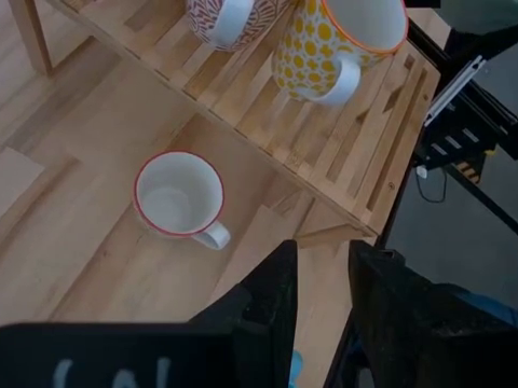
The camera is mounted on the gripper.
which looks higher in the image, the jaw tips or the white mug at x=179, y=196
The white mug at x=179, y=196.
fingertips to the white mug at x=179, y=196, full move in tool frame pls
15.1 cm to the left, 8.9 cm down, 30.0 cm forward.
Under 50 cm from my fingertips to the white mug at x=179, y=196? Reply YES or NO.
YES.
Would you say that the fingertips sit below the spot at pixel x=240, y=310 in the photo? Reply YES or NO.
NO.
